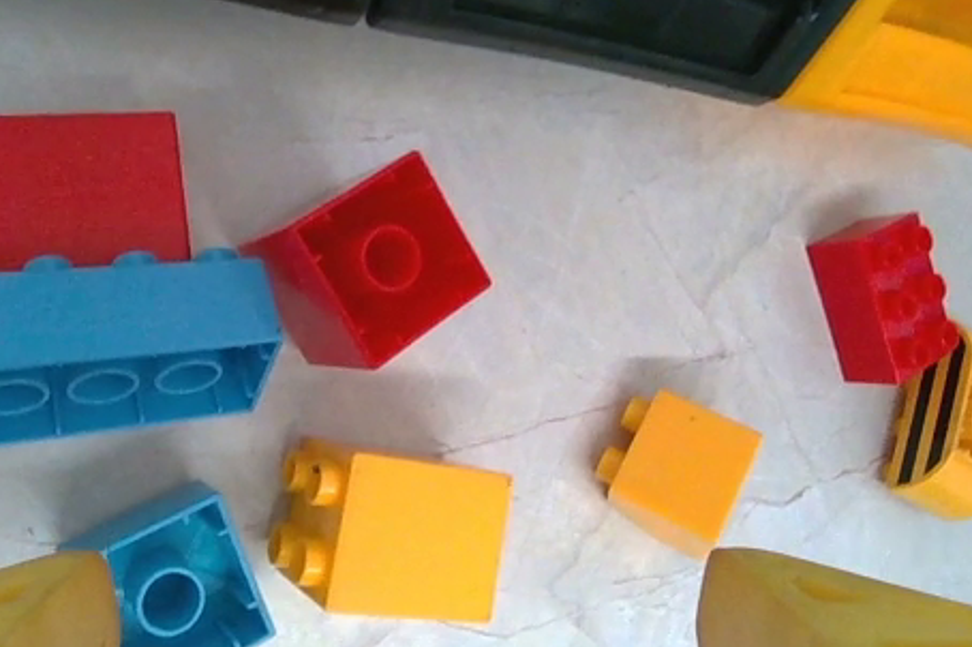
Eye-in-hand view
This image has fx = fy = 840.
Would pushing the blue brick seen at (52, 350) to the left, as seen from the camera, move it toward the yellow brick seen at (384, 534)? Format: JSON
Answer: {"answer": "no"}
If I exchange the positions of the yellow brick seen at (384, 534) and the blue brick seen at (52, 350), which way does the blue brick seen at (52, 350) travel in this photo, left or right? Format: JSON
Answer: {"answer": "right"}
